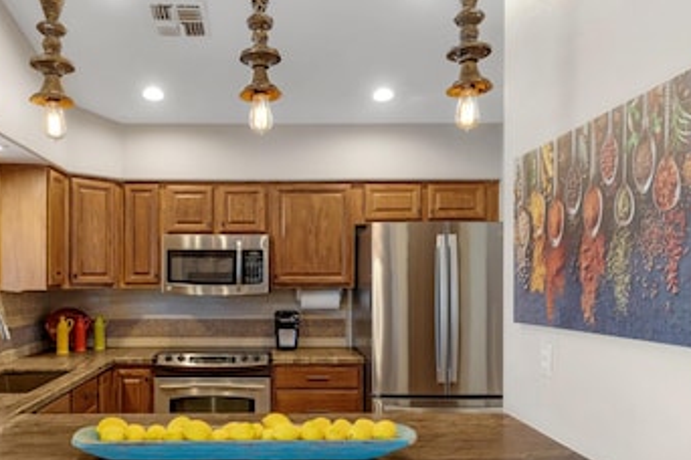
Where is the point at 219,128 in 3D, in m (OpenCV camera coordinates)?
(-0.96, -0.74, 4.40)

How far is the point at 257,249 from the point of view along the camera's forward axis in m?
4.17

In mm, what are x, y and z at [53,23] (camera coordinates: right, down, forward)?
(-750, -526, 1483)

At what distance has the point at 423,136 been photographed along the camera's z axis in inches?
180

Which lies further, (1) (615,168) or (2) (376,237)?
(2) (376,237)

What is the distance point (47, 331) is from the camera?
4009mm

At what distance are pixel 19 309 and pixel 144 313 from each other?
1.00 metres

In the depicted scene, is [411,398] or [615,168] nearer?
[615,168]

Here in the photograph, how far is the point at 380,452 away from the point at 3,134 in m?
2.44

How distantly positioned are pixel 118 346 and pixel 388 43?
289 cm

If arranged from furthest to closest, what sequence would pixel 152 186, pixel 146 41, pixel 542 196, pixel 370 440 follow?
1. pixel 152 186
2. pixel 146 41
3. pixel 542 196
4. pixel 370 440

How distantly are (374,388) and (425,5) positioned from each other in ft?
7.11

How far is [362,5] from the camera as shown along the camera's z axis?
3324 millimetres

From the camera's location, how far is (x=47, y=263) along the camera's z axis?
3.44 m

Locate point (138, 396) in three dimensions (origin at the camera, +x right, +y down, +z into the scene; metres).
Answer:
(-1.35, 1.08, 3.64)

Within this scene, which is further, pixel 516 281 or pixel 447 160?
pixel 447 160

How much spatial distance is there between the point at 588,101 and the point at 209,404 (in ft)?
9.71

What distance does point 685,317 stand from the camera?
1.22 meters

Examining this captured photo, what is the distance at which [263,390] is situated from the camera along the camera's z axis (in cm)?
376

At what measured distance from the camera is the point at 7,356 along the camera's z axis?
3316mm

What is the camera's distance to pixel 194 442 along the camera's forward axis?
1338 mm

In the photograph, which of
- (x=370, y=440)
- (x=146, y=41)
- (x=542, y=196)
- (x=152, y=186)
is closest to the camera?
(x=370, y=440)

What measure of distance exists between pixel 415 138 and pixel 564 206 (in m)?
2.92
